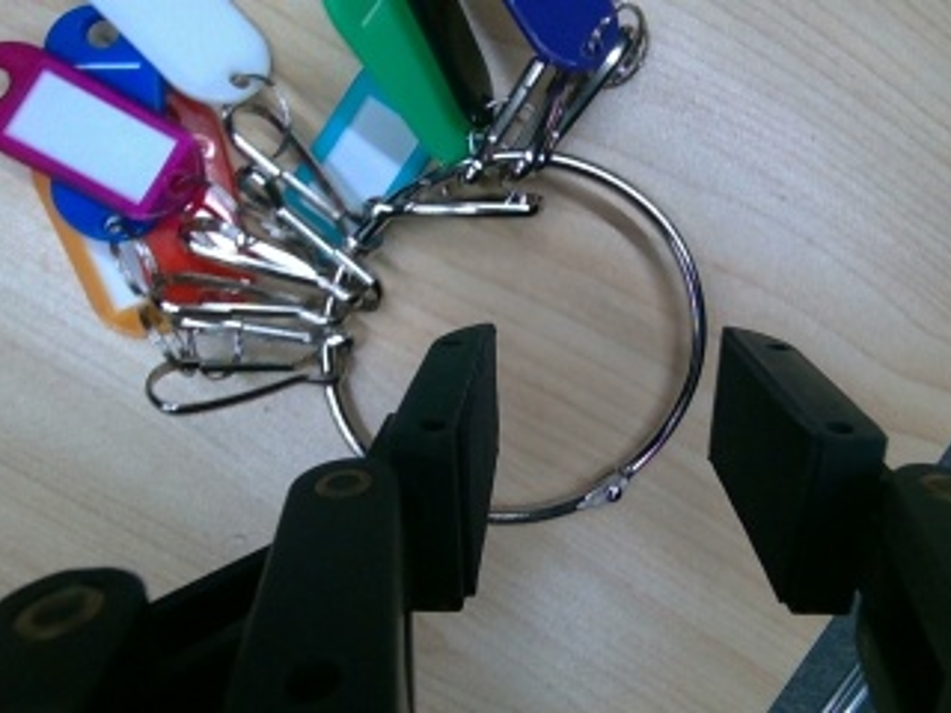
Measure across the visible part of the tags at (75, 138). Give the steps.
Actual size ≈ 2.0 cm
Edges: (54, 178), (104, 87)
Size in the image = √((104 - 54)² + (178 - 87)²) = 104 px
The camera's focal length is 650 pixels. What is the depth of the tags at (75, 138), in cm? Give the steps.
Distance from the camera = focal length × actual size / size in the image = 650 × 2.0 / 104 = 12.5 cm
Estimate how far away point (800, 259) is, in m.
0.16
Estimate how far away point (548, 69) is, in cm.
13.8
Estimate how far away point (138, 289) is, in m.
0.14
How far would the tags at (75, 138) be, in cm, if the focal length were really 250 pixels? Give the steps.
Distance from the camera = focal length × actual size / size in the image = 250 × 2.0 / 104 = 4.8 cm
